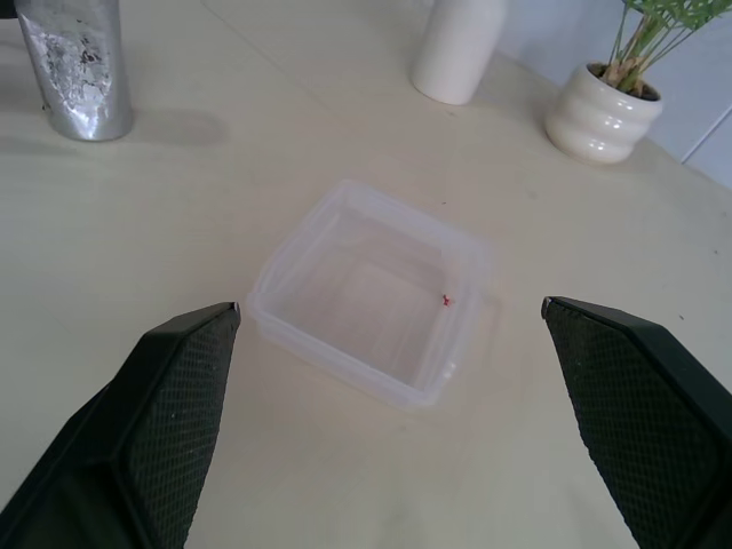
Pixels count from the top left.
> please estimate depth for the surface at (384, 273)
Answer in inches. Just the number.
11.7
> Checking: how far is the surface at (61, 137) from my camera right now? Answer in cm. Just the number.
30.5
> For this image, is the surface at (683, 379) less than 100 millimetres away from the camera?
Yep.
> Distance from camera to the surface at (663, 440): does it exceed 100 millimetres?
Nope.
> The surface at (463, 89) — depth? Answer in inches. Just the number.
19.5
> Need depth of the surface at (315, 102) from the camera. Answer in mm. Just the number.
425
